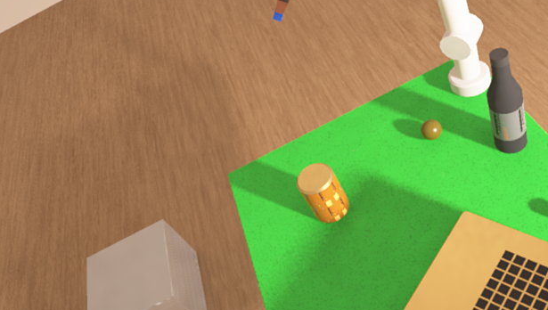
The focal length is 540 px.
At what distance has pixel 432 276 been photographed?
3.000 feet

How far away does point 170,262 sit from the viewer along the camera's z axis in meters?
2.061

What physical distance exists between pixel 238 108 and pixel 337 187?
1.921 meters

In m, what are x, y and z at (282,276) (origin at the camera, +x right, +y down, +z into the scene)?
(0.016, 0.235, 1.053)

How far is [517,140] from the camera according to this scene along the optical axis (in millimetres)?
984

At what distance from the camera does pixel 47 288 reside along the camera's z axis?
262.4 centimetres

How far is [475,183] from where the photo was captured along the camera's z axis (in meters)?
1.006

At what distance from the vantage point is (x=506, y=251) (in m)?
0.887

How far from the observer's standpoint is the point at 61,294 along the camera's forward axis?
8.399ft

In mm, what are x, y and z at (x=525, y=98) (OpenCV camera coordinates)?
(1043, -234, 2188)

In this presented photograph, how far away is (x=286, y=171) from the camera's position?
4.006 ft

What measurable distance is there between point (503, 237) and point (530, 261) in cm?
6.1

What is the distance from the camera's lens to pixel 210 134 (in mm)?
2859

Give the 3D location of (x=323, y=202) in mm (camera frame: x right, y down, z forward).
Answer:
(94, 91, 1028)

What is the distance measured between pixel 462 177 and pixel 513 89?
0.666ft
